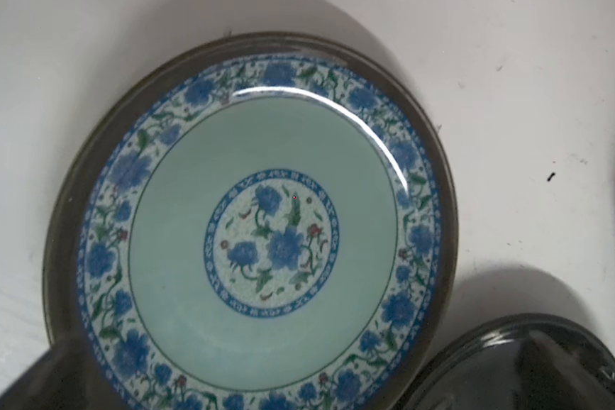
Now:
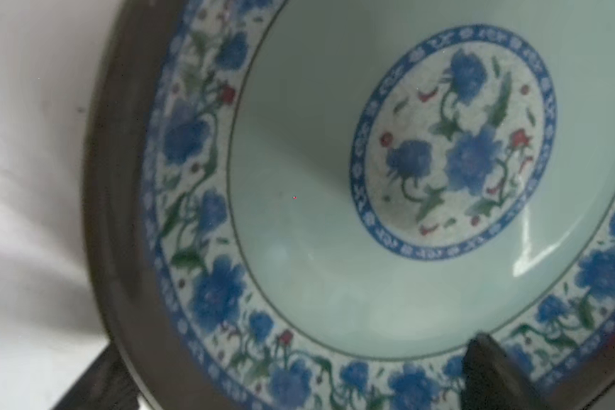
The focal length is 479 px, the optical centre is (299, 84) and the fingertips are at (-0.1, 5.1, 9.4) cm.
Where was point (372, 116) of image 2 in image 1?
[212, 232]
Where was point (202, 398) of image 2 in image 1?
out of view
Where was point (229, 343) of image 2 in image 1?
[141, 385]
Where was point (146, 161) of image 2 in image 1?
[78, 278]
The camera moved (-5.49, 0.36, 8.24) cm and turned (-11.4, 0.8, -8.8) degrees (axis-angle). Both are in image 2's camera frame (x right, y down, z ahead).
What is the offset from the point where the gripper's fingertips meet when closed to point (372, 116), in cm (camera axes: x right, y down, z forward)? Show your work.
Match in image 1: (212, 232)
Lens distortion: small
Without the rotation = (212, 232) rotated by (11.4, -0.8, 8.8) degrees = (195, 118)
Shift in x = 195 - 372 = -177 px
Pixels from centre = 195 - 299 = -104 px
Depth = (focal length * move right - pixels from centre * move ahead) / shift = (479 * (-5.49) - (-104) * 8.24) / (-177) = (-2629.71 - (-856.96)) / (-177) = -1772.75 / (-177) = 10.0 cm
Right of the camera = (x - centre x) * depth / focal length = (372 - 299) * 10.0 / 479 = 1.5 cm
Down from the camera = (y - centre y) * depth / focal length = (116 - 84) * 10.0 / 479 = 0.7 cm
From the fingertips = (right, down, depth) - fingertips = (1.5, 0.7, 10.0) - (-0.1, 5.1, 9.4) = (1.6, -4.4, 0.6) cm
If I closed now, would that point be between the fingertips? no
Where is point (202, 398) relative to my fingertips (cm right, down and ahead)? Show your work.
Match in image 1: out of view, so can't triangulate
Depth by eye ≈ 9.6 cm
Right of the camera ≈ -1.9 cm
Down from the camera ≈ 5.9 cm
From the fingertips = (right, down, depth) - fingertips = (-1.9, 5.9, 9.6) - (-0.1, 5.1, 9.4) = (-1.8, 0.8, 0.2) cm
If I closed now, would that point be between the fingertips? yes
